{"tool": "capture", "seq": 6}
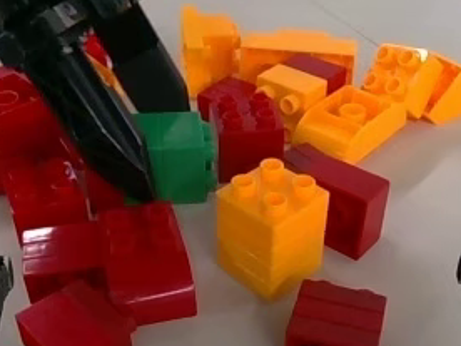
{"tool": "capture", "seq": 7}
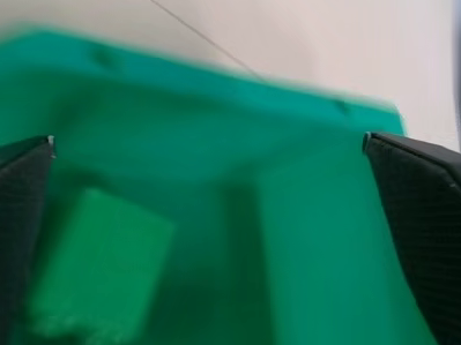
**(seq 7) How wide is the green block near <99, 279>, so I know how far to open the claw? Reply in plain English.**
I'd say 42 mm.

